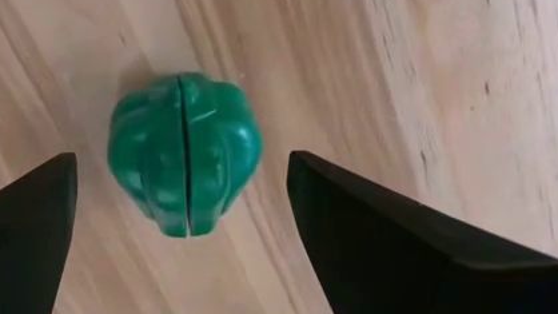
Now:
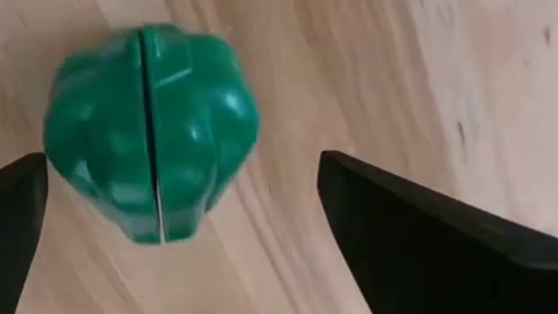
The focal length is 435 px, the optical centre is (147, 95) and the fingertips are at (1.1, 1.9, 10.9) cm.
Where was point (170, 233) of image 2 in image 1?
[194, 229]
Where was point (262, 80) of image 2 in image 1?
[266, 114]
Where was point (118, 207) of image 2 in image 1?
[161, 208]
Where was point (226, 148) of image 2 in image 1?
[238, 167]
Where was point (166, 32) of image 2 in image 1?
[198, 82]
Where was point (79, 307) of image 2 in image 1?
[115, 296]
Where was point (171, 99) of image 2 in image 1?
[201, 130]
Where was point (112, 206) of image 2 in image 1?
[157, 207]
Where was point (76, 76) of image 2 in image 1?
[133, 112]
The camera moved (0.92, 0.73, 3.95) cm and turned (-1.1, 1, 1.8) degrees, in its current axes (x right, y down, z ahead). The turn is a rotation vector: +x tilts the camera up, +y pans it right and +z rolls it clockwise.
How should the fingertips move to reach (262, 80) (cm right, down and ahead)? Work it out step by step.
In image 1: (266, 114)
Lens distortion: small
Without the rotation = (266, 114) rotated by (1.1, -1, -1.8) degrees = (258, 102)
Shift in y = 102 − 80 = 22 px
Pixels from centre = 102 − 95 = 7 px
Depth = (focal length × move down − pixels from centre × move ahead) / shift = (435 × 0.73 − 7 × 3.95) / 22 = (317.55 − 27.65) / 22 = 289.9 / 22 = 13.2 cm
Right of the camera = (x − centre x) × depth / focal length = (262 − 147) × 13.2 / 435 = 3.5 cm
Down from the camera = (y − centre y) × depth / focal length = (80 − 95) × 13.2 / 435 = -0.5 cm
Offset = (right, down, depth) − fingertips = (3.5, -0.5, 13.2) − (1.1, 1.9, 10.9) = (2.4, -2.4, 2.3) cm
Is that point where the fingertips would close? no
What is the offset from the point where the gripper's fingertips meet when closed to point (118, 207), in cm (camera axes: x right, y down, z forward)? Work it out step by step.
In image 1: (161, 208)
Lens distortion: small
Without the rotation = (161, 208) rotated by (1.1, -1, -1.8) degrees = (157, 199)
Shift in x = 157 − 118 = 39 px
Pixels from centre = 157 − 147 = 10 px
Depth = (focal length × move right − pixels from centre × move ahead) / shift = (435 × 0.92 − 10 × 3.95) / 39 = (400.2 − 39.5) / 39 = 360.7 / 39 = 9.2 cm
Right of the camera = (x − centre x) × depth / focal length = (118 − 147) × 9.2 / 435 = -0.6 cm
Down from the camera = (y − centre y) × depth / focal length = (207 − 95) × 9.2 / 435 = 2.4 cm
Offset = (right, down, depth) − fingertips = (-0.6, 2.4, 9.2) − (1.1, 1.9, 10.9) = (-1.7, 0.5, -1.7) cm
Is that point where the fingertips would close? yes
